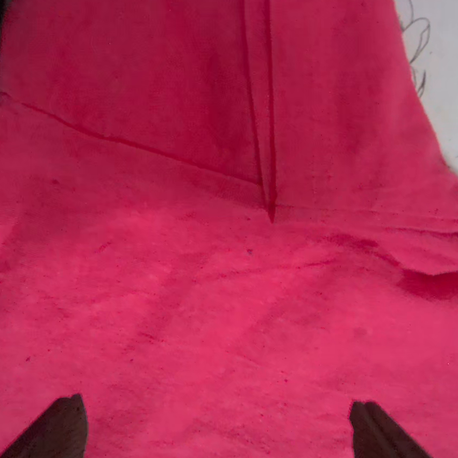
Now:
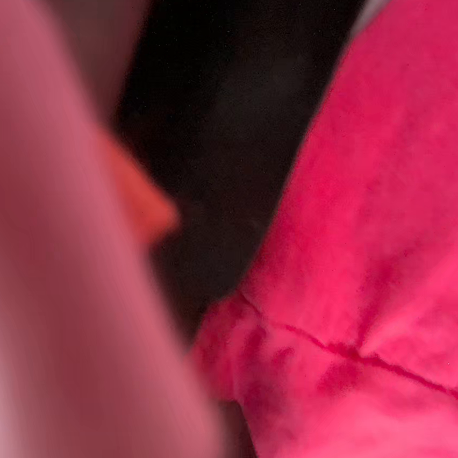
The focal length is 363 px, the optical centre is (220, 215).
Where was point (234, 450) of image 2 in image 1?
moved
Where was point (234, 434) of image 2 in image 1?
moved
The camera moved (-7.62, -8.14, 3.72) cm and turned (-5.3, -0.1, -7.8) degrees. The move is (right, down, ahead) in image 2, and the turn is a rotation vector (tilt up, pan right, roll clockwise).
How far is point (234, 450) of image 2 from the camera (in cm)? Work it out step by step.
Match in image 1: it moved, so can't triangulate
Depth: about 7.4 cm
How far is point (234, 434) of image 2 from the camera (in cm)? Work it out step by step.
Match in image 1: it moved, so can't triangulate
Depth: about 7.9 cm
